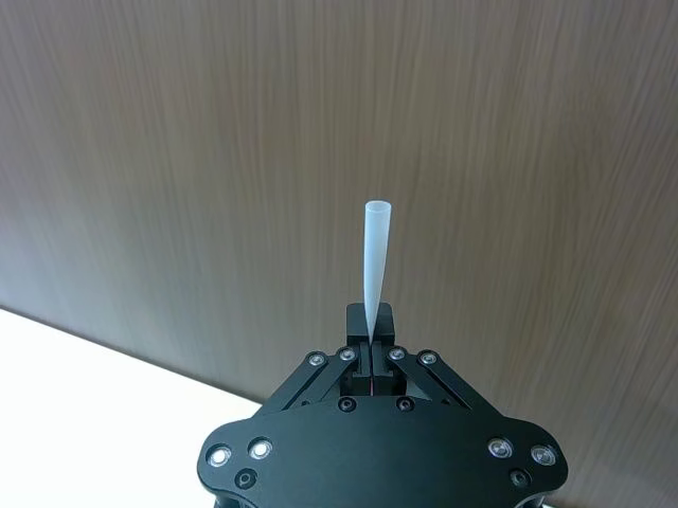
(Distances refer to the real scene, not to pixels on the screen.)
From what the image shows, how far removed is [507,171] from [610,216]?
61 mm

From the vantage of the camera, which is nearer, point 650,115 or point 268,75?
point 650,115

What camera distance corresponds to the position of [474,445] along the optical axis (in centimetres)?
11.0

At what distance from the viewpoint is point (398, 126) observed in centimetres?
25.3

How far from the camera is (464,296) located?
289 mm

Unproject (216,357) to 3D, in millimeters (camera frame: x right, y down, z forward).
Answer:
(-129, 107, 430)

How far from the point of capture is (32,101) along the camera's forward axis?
1.190ft

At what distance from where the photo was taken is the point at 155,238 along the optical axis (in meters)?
0.383

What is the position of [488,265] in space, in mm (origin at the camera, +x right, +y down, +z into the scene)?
(96, 7, 271)

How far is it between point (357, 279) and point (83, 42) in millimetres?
277

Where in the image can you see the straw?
(373, 255)

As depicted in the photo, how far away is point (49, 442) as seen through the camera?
1.388 feet

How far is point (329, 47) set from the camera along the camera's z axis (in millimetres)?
248

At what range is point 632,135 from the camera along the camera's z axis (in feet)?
0.690

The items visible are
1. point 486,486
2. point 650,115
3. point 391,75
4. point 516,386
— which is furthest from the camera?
point 516,386

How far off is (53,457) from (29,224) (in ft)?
0.805

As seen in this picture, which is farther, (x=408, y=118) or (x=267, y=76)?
(x=267, y=76)

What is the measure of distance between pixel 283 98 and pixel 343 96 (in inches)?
1.70
